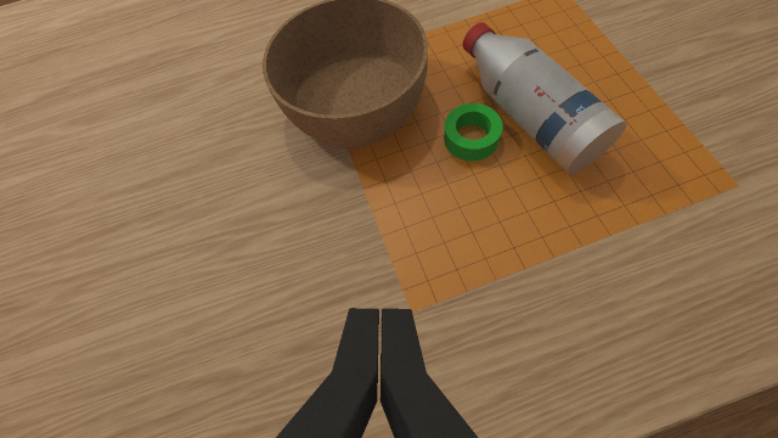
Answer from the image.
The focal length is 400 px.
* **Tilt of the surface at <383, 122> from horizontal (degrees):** 84°
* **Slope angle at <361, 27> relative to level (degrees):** 78°
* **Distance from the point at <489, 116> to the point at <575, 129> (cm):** 8 cm
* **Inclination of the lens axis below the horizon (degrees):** 64°
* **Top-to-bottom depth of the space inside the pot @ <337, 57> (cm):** 5 cm
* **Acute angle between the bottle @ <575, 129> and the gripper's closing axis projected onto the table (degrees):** 58°
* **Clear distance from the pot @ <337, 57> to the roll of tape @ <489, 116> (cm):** 3 cm
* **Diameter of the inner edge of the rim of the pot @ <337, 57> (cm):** 14 cm
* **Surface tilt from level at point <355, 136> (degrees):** 78°
